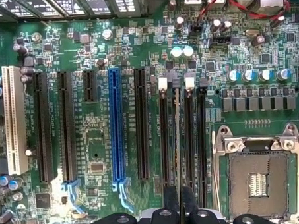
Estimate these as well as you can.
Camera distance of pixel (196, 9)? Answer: Roughly 208 millimeters
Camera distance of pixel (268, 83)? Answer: Roughly 212 millimeters
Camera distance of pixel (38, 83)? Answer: Roughly 207 millimeters
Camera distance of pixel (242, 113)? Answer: Roughly 214 millimeters
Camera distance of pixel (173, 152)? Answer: Roughly 213 millimeters
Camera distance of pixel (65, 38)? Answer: Roughly 216 millimeters
